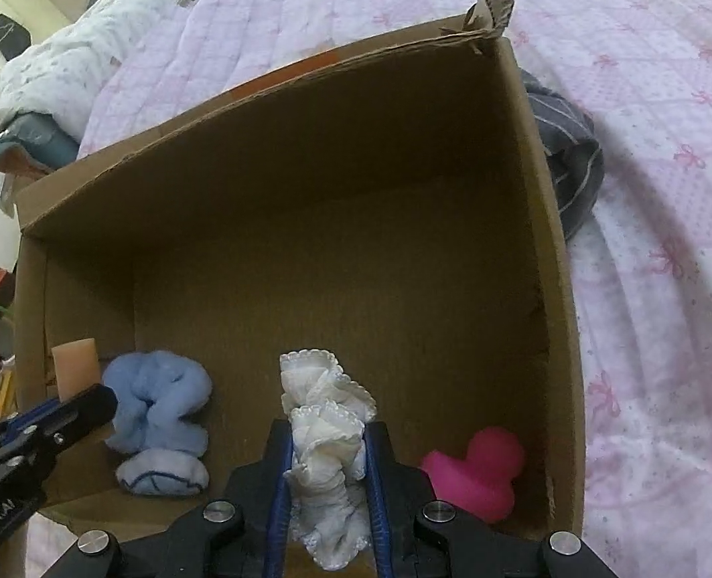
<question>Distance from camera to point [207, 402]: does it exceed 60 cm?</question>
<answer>No</answer>
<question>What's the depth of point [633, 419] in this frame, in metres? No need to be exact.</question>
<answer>0.17 m</answer>
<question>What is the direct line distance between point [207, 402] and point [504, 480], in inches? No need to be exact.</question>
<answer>7 in</answer>
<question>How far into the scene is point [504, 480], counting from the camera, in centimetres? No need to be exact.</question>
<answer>16 cm</answer>
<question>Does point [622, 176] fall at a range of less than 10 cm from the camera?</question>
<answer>No</answer>
